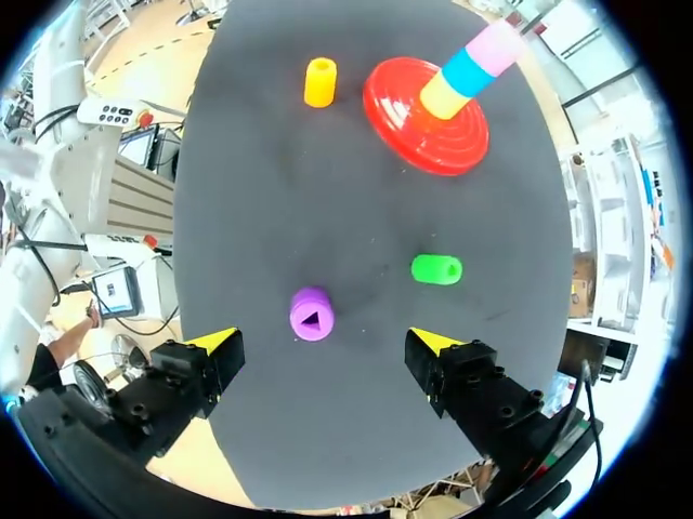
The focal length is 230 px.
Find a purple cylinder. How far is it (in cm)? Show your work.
Position in the image: (312, 314)
Edge pixels: (289, 314), (334, 314)
Apparent size = 334 - 289 = 45 px
Actual size ≈ 3.2 cm
Distance from the camera = focal length · actual size / apparent size = 230 · 3.2 / 45 = 16.4 cm
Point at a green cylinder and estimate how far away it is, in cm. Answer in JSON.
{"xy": [436, 270], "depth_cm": 18.1}
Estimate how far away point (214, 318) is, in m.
0.202
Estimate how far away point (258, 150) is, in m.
0.208
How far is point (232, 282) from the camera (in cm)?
20.4
